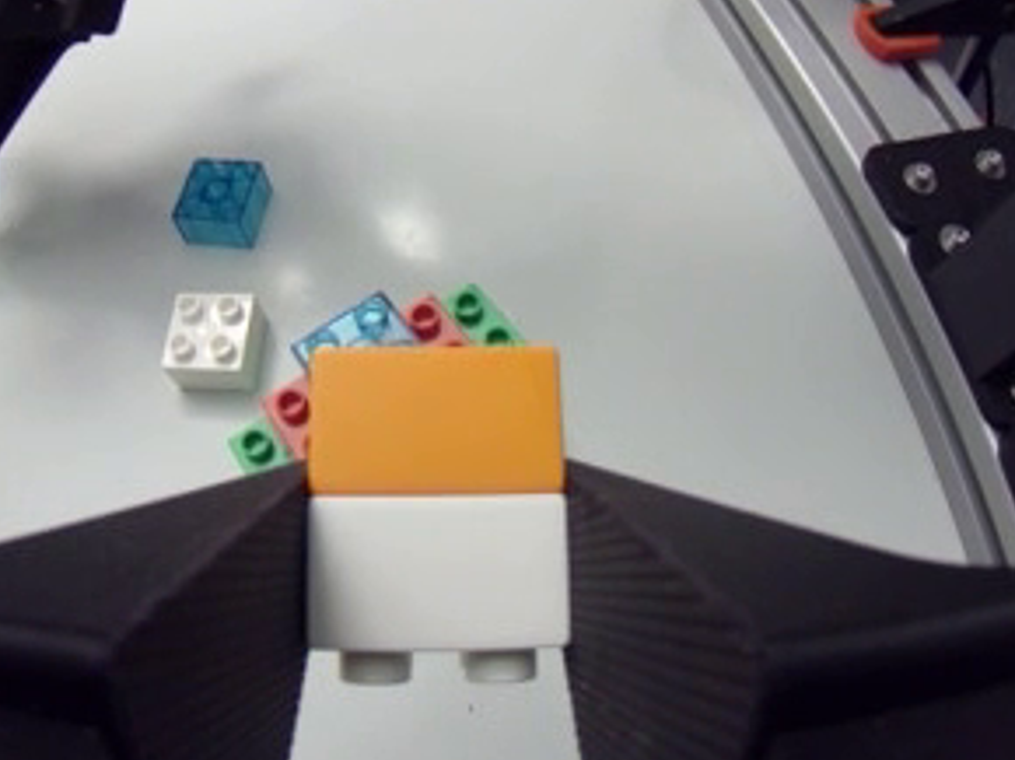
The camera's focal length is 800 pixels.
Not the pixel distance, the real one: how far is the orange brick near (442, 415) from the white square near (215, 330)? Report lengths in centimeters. 20.2 centimetres
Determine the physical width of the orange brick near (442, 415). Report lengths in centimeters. 1.8 centimetres
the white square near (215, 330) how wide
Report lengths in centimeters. 3.6 centimetres
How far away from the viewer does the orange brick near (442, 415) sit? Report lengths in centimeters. 9.6 centimetres
